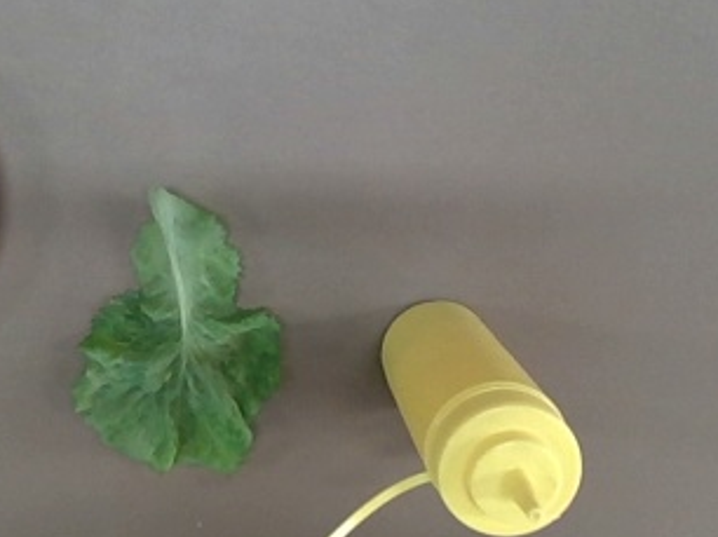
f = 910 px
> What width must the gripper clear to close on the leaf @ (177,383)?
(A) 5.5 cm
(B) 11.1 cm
B
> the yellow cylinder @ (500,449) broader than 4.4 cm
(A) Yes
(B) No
A
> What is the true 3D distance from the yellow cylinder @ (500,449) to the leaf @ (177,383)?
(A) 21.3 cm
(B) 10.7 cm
A
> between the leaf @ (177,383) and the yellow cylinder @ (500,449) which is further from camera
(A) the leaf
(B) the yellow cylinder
A
